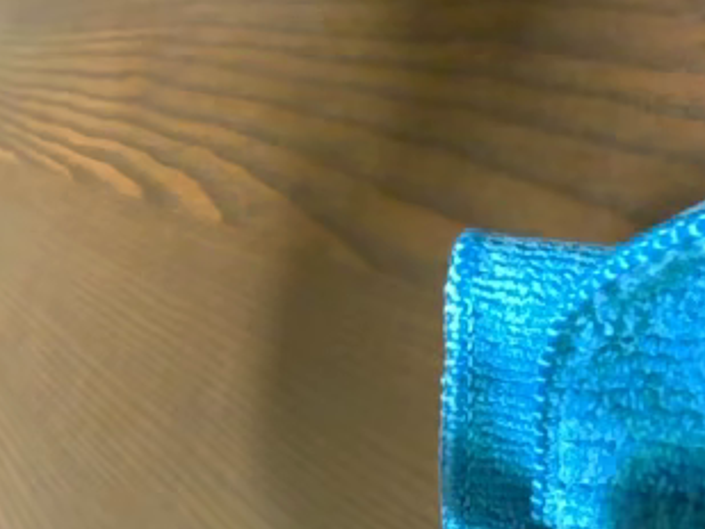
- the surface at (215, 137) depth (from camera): 28.1 cm
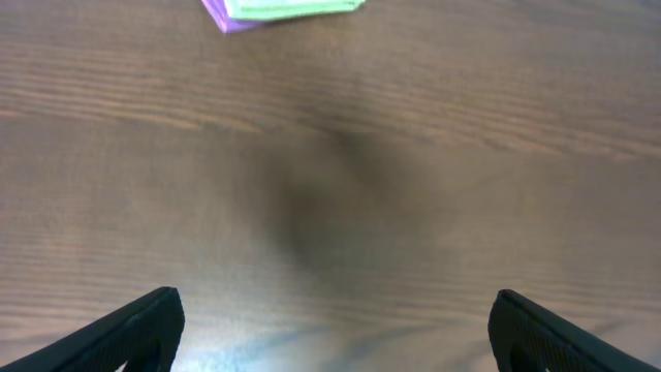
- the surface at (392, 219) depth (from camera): 32.9 cm
